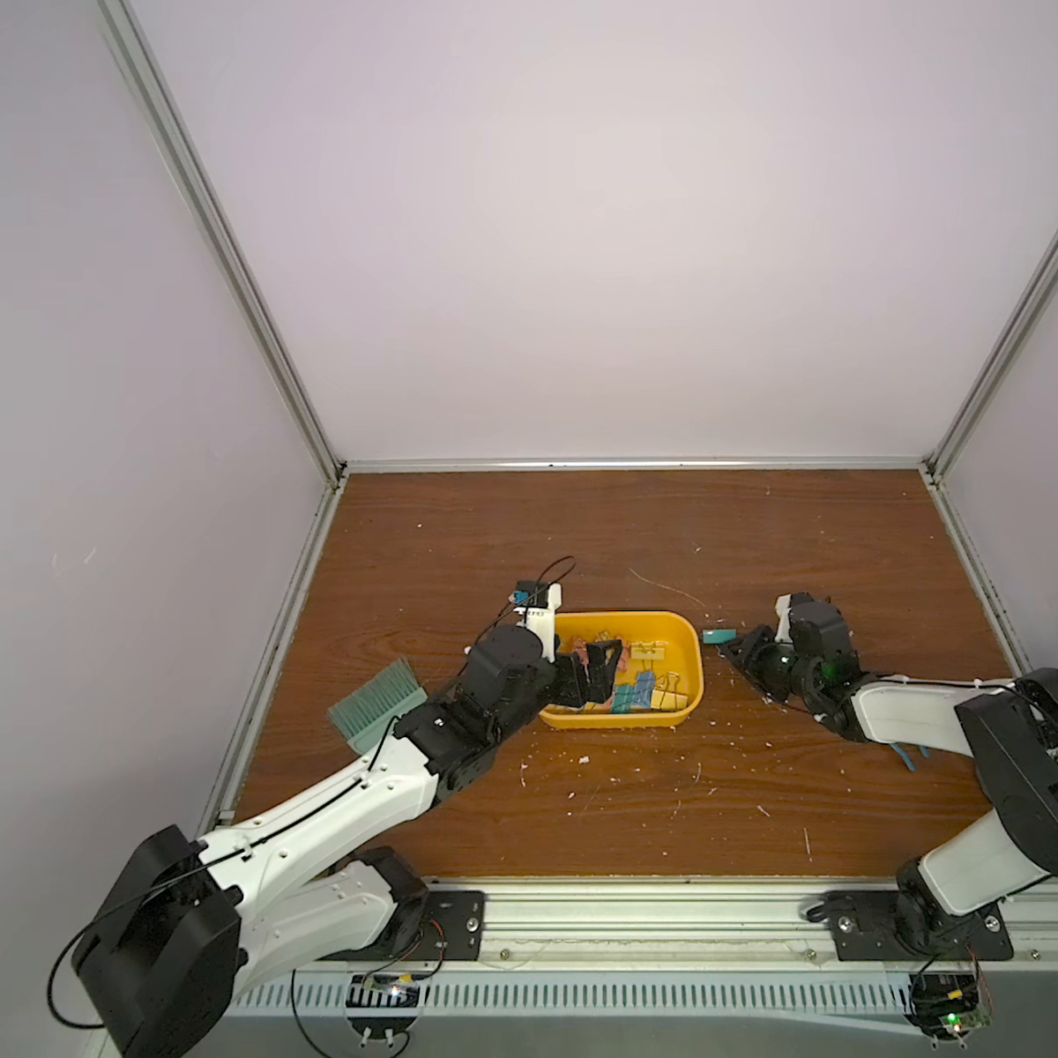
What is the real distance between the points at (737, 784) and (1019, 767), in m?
0.449
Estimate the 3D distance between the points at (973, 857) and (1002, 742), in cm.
16.7
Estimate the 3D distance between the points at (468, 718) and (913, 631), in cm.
73.8
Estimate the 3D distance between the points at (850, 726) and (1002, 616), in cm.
56.4
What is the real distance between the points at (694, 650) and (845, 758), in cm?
25.0
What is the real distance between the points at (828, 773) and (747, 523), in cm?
45.0
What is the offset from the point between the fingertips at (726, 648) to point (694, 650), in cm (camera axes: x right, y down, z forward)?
-5.4, -0.5, -3.7
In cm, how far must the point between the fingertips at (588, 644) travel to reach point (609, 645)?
6.9
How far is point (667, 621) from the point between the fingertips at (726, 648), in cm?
9.9
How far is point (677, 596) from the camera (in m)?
1.052
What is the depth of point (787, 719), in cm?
91.2
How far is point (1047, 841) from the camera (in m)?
0.451
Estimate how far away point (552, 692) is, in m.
0.708
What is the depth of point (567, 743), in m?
0.888
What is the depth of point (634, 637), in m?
0.984
